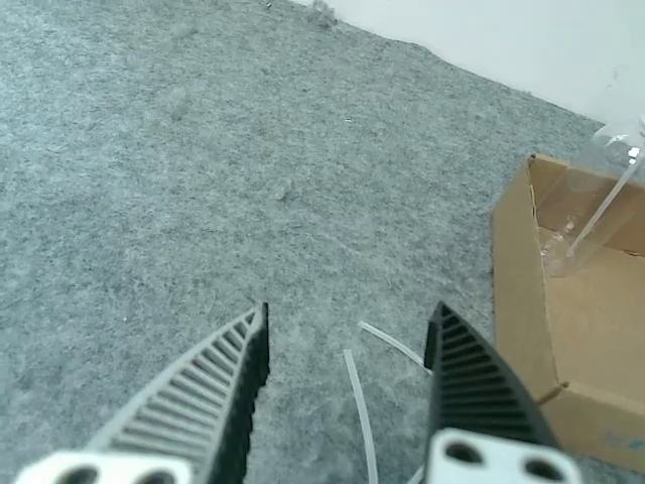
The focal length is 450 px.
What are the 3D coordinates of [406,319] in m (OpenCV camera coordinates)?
(0.046, 0.038, 0.246)

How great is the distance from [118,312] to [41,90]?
0.633 feet

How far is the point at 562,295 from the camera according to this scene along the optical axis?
0.289 m

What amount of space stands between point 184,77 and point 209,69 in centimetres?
2.2

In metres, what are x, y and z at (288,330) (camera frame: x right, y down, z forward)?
(-0.017, 0.042, 0.231)

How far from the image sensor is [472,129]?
1.265 ft

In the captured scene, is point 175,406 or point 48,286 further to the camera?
point 48,286

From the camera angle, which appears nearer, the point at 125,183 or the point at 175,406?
the point at 175,406

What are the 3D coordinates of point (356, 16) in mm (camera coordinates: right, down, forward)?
(37, -248, 488)

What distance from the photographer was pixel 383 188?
0.311 meters

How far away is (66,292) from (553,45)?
47.2 cm

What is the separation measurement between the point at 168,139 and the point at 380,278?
0.167 m

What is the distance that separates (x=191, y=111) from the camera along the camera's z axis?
324 millimetres

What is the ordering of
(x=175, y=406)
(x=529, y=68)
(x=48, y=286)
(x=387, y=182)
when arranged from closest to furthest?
1. (x=175, y=406)
2. (x=48, y=286)
3. (x=387, y=182)
4. (x=529, y=68)

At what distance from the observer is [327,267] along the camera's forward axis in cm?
25.6

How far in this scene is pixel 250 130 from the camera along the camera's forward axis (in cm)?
32.0

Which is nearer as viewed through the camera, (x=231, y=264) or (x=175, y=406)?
(x=175, y=406)

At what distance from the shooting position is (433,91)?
41.1 centimetres

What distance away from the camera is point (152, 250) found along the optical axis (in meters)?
0.244

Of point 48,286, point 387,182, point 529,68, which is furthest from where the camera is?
point 529,68

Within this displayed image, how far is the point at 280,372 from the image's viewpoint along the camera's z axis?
0.219 metres

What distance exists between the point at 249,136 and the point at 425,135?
14.4cm

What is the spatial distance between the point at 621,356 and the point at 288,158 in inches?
9.34
